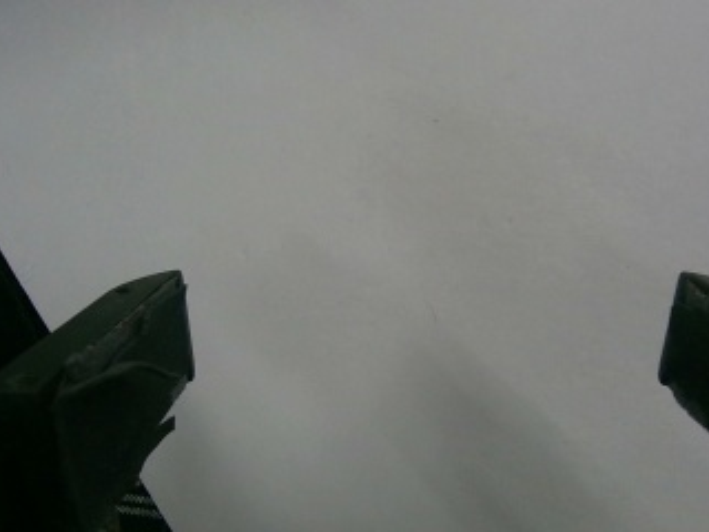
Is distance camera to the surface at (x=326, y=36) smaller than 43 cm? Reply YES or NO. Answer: YES
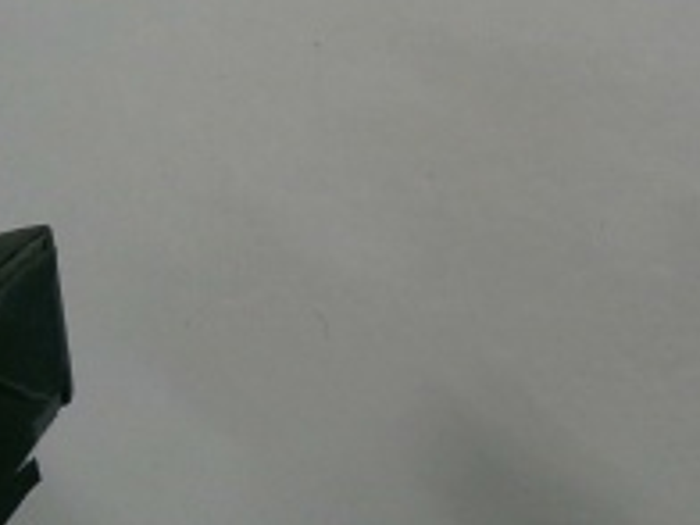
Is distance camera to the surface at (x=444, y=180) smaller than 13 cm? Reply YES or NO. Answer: NO
